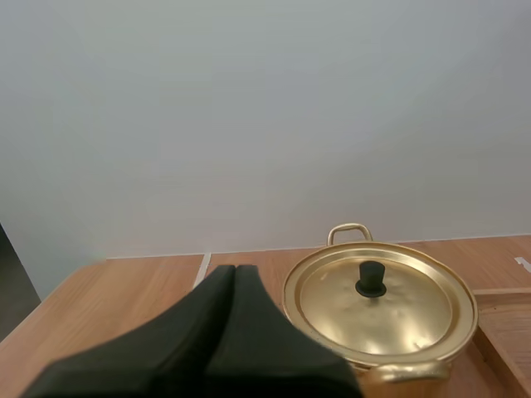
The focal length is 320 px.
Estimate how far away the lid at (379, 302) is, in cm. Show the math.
Real span ~ 16.8 cm
Endpoints: (308, 256), (456, 352)
Span in pixels = sqrt((456 - 308)**2 + (352 - 256)**2) = 176 px
Depth = focal length * real span / span in pixels = 320 * 16.8 / 176 = 30.5 cm
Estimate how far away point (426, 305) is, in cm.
27.9
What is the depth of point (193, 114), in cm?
44.3
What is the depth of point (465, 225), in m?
0.494
